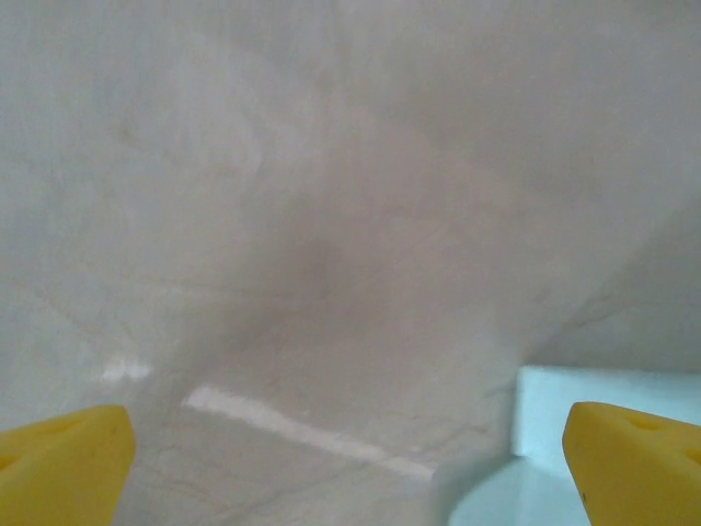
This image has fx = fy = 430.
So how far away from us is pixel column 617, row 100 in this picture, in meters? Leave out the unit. 0.20
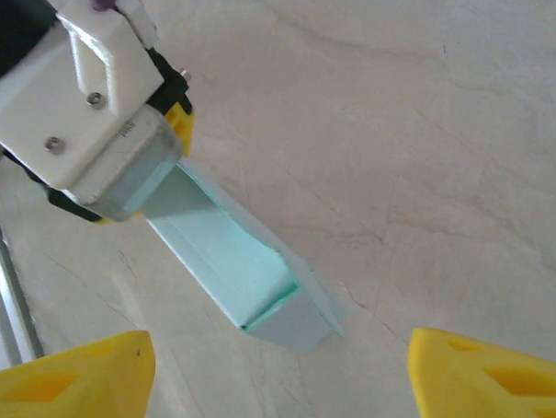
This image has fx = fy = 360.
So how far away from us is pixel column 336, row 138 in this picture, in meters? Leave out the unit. 0.33
